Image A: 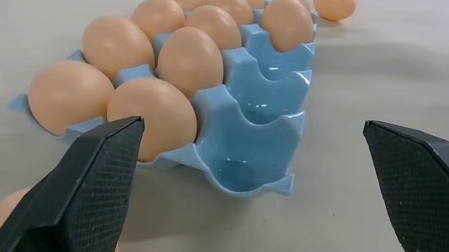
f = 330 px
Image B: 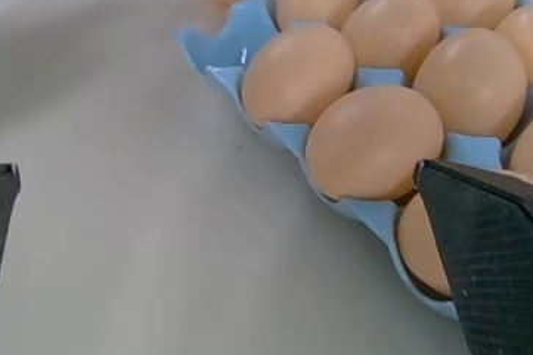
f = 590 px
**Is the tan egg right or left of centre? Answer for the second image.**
right

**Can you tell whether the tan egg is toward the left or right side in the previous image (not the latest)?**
left

